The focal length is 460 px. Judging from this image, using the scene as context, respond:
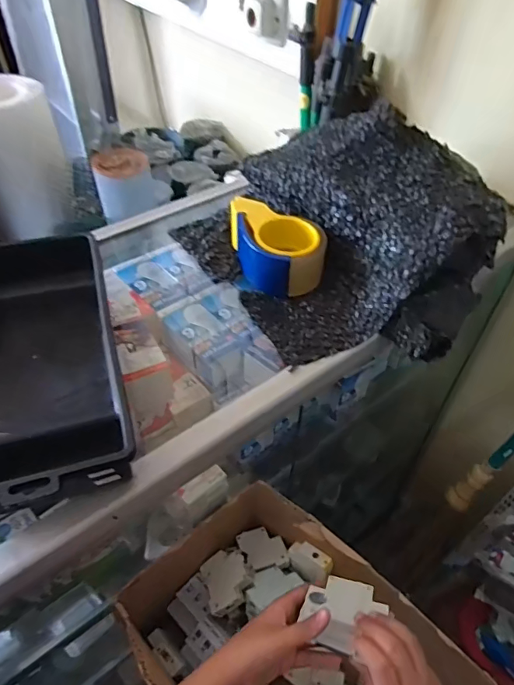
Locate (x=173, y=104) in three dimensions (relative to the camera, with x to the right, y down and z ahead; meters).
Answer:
(-0.250, -0.705, 1.565)

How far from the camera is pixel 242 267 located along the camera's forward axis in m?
0.64

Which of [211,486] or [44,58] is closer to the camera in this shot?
[211,486]

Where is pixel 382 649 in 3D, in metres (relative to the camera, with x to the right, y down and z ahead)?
(0.101, 0.248, 0.329)

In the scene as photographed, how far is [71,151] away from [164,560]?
149.3 cm

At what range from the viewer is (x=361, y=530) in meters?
1.33

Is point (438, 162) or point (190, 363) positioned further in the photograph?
point (190, 363)

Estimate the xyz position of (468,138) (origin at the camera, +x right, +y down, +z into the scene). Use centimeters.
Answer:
(36.3, -33.6, 83.1)

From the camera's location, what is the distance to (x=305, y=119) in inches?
38.24

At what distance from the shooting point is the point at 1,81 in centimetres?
130.3

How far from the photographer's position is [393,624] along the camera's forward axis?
1.152 feet

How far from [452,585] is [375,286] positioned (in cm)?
111.3

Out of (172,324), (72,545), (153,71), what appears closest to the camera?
(72,545)

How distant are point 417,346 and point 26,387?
17.36 inches

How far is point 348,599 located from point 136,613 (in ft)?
0.91

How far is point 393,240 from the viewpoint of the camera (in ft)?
1.85

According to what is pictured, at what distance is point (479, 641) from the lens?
3.405ft

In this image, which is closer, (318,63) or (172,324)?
(172,324)

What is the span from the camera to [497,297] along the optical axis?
836mm

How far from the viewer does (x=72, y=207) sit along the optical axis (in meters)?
1.11

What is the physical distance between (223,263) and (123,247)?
184 mm

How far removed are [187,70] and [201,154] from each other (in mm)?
375

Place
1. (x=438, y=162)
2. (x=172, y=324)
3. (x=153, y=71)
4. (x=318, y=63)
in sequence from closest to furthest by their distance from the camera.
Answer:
(x=438, y=162)
(x=172, y=324)
(x=318, y=63)
(x=153, y=71)
